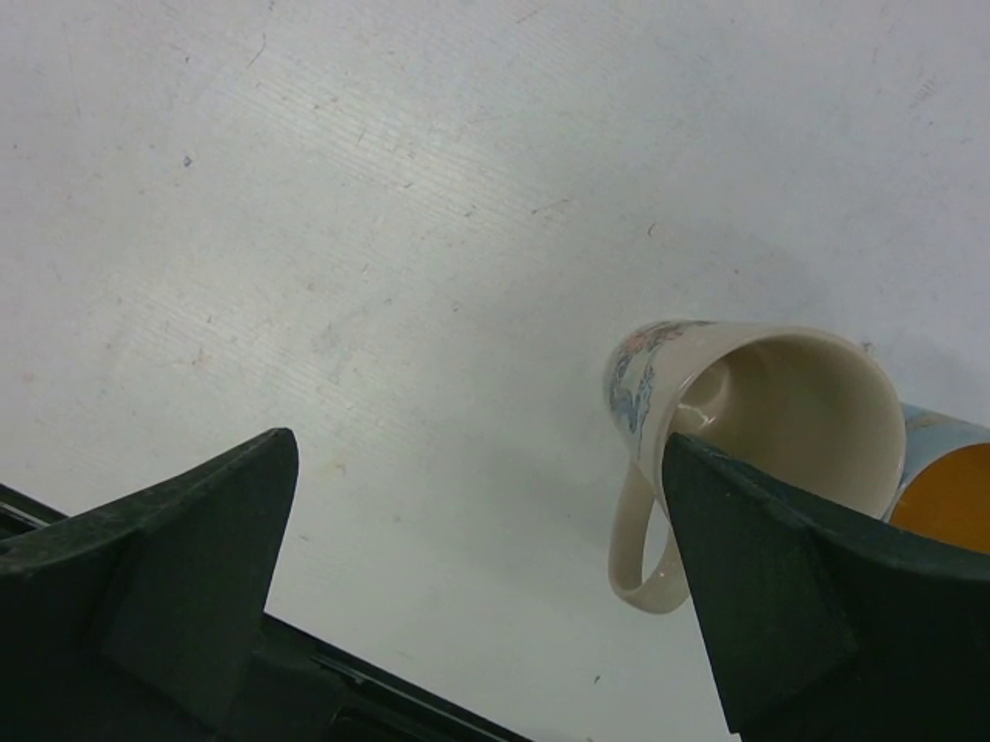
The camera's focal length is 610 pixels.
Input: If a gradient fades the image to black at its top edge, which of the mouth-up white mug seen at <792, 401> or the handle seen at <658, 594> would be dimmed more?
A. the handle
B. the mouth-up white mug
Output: B
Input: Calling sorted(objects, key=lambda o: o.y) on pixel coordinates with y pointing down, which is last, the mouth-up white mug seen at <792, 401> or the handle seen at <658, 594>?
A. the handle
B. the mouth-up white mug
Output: A
